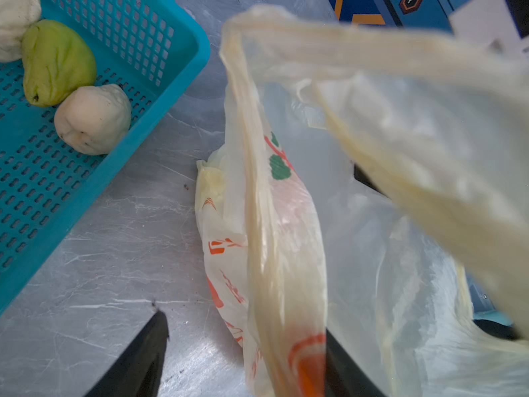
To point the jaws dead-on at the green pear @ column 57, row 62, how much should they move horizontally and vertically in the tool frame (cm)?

17.6 centimeters to the left, 9.9 centimeters up.

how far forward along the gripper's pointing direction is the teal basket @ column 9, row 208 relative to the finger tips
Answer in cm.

13.7 centimeters.

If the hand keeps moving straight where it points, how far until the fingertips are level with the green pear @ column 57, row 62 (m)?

0.192 meters.

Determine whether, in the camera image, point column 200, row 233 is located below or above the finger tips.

Above.

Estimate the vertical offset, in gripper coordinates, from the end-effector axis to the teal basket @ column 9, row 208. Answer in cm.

2.5 centimeters down.

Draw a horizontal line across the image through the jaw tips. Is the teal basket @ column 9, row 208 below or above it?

Above.

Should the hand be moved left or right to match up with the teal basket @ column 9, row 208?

Left.

